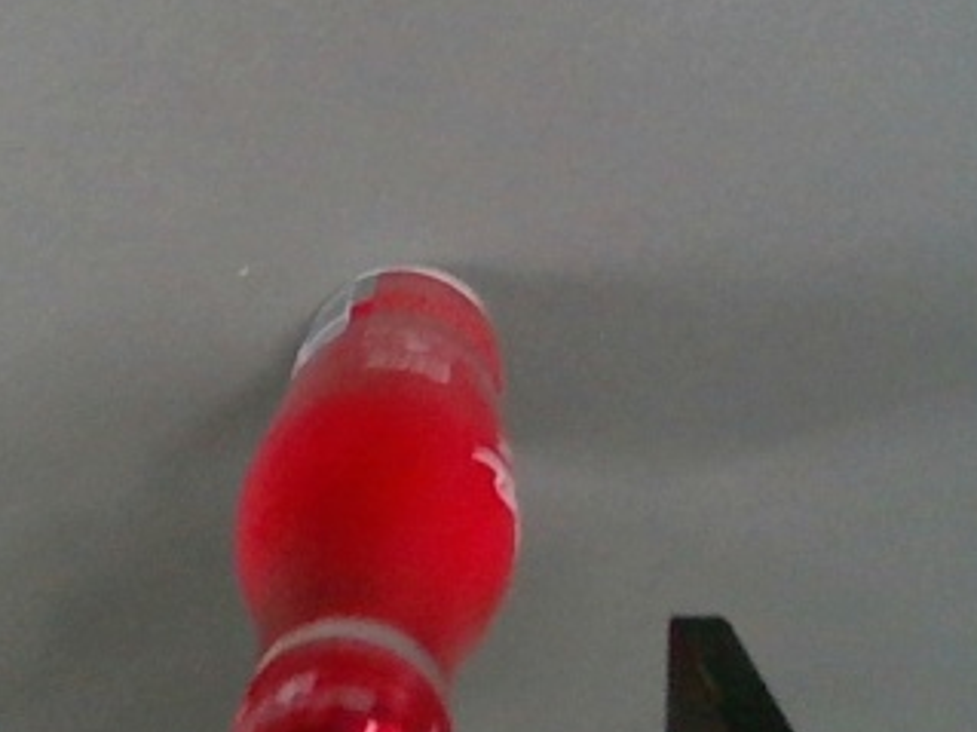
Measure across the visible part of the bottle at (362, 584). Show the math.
Actual size ≈ 4.2 cm
Opposite edges: (241, 580), (504, 590)
Apparent size = sqrt((504 - 241)^2 + (590 - 580)^2) = 263 px
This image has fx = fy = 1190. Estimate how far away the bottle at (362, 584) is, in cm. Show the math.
Depth = focal length * actual size / apparent size = 1190 * 4.2 / 263 = 19.0 cm
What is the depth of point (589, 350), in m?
0.311
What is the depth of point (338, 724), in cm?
13.7
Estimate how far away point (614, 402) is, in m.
0.313
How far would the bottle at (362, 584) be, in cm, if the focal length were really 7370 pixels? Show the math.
Depth = focal length * actual size / apparent size = 7370 * 4.2 / 263 = 117.7 cm
